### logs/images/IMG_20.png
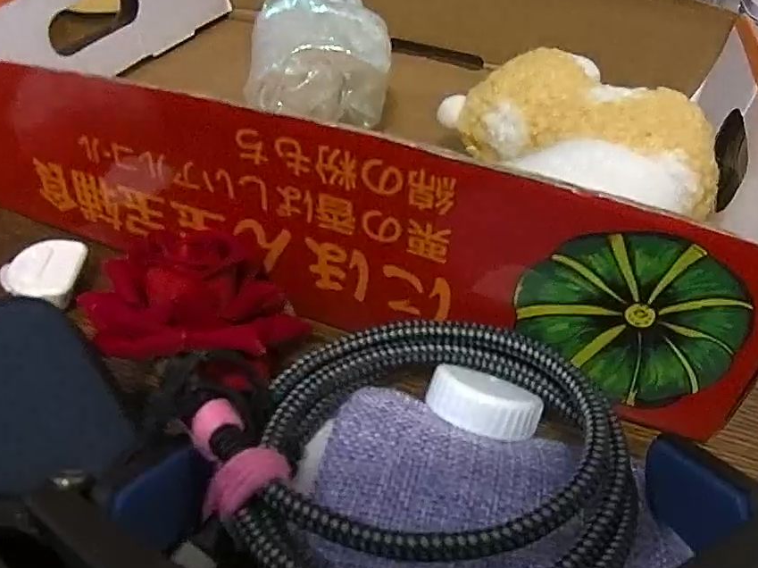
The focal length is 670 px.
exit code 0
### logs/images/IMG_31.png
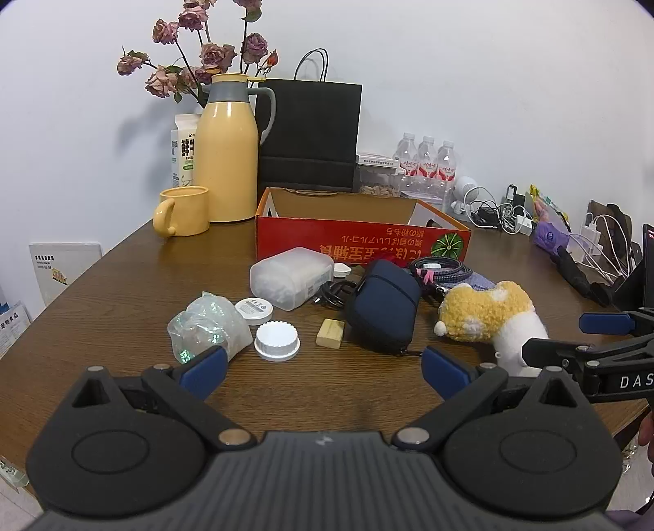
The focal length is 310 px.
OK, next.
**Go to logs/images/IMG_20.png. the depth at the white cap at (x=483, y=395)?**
approximately 156 mm

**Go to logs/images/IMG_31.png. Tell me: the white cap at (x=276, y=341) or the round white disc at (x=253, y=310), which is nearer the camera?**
the white cap

